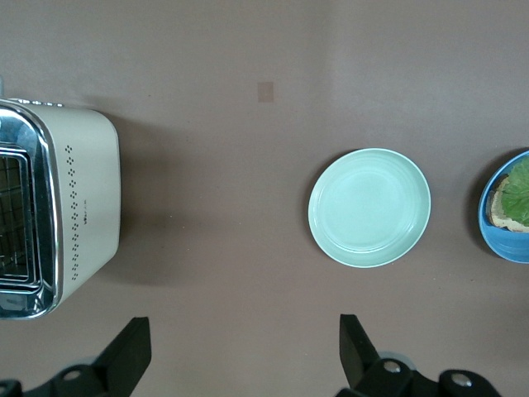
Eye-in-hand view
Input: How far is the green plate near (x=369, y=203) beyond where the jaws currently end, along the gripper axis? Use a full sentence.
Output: In the pointing direction, the distance still to close between the jaws and the green plate is 14.4 in.
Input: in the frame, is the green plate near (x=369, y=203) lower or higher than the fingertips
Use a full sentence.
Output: In the frame, the green plate near (x=369, y=203) appears higher than the fingertips.
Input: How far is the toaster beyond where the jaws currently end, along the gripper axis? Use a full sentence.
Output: In the pointing direction, the distance still to close between the jaws and the toaster is 7.3 in.
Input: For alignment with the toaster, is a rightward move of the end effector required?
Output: no
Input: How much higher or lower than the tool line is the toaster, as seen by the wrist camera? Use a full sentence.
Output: Seen from the wrist camera, the toaster sits off the gripper axis vertically, at 4.0 in up.
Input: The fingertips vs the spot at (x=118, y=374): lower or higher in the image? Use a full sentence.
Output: In the image, the fingertips appear higher than the spot at (x=118, y=374).
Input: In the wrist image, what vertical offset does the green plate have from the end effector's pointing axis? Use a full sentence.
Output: The up/down move of the end effector in its own frame that lines it up with the green plate is 1.1 in up.
